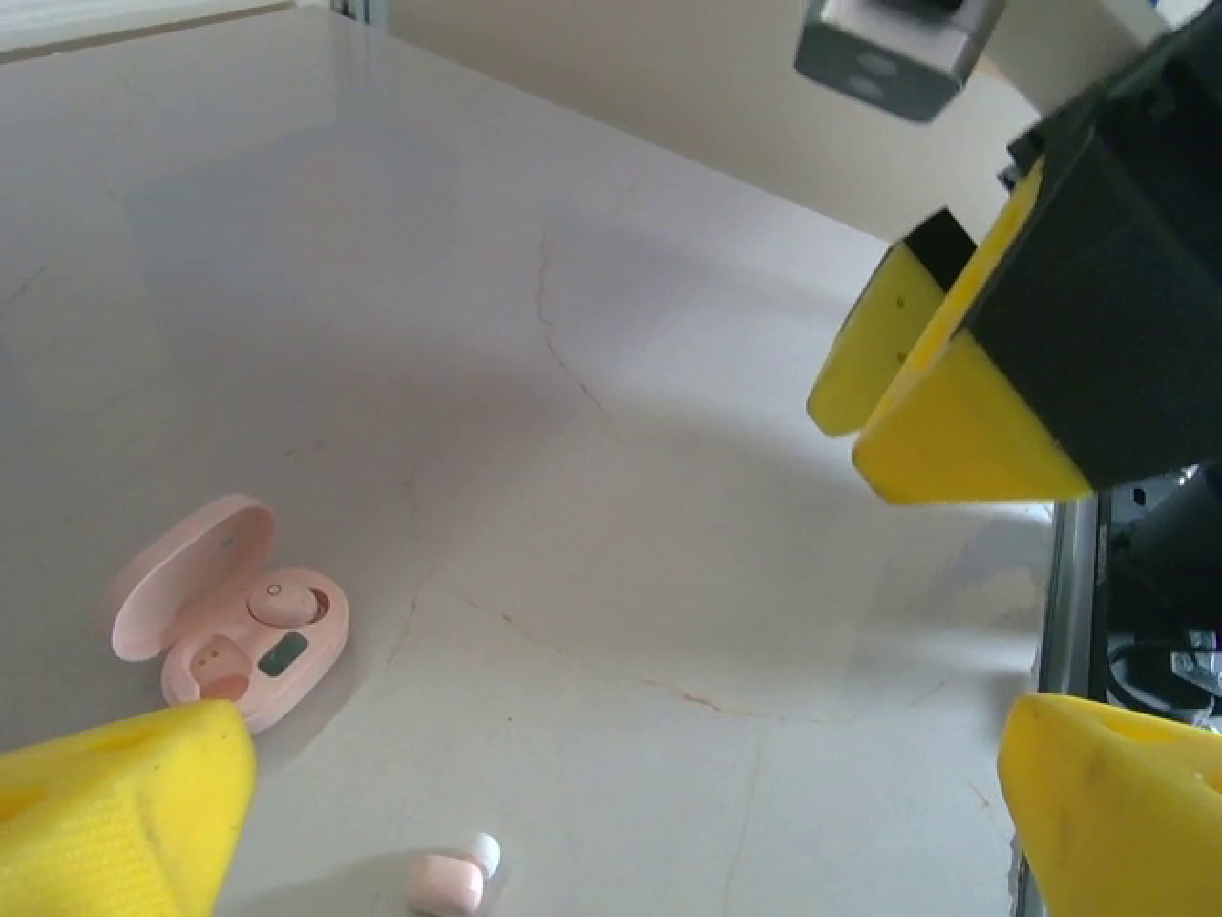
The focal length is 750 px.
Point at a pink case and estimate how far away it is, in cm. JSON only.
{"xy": [176, 600], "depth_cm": 22.3}
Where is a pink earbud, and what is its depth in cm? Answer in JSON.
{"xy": [281, 602], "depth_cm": 24.0}
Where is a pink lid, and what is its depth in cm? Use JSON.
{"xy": [218, 545], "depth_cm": 22.8}
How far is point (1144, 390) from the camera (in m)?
0.119
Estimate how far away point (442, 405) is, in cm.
35.0
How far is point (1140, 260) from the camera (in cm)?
11.5
